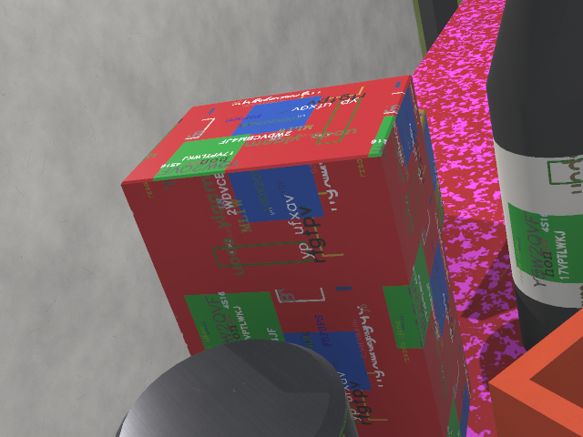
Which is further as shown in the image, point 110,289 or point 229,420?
point 110,289

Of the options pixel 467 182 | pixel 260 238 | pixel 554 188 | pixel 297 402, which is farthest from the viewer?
pixel 467 182

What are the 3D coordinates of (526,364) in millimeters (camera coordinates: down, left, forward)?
(51, -82, 263)

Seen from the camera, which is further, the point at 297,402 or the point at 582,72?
the point at 582,72

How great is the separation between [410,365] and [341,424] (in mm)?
66

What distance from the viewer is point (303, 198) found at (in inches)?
9.83

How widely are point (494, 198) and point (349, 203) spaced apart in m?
0.289

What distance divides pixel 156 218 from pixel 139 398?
0.064 meters

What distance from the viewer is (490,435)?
1.104ft

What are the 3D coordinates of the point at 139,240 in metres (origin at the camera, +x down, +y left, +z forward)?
(0.021, 0.145, 0.724)

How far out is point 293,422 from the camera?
217 mm

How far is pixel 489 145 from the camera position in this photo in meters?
0.580

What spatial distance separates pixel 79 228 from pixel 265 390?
17.99 inches

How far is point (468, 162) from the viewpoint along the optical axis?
1.853ft

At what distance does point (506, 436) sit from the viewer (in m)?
0.267

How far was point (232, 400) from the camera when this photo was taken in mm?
232

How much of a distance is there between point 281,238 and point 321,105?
0.056 meters

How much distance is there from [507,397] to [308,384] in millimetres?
73

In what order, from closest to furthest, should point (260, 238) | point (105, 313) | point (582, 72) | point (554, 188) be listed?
point (260, 238) < point (582, 72) < point (554, 188) < point (105, 313)

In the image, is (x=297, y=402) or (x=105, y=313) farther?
(x=105, y=313)

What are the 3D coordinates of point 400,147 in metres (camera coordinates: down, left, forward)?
(-0.024, -0.037, 0.260)

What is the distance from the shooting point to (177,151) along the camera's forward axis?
28.0 centimetres

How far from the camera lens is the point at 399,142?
25.9cm
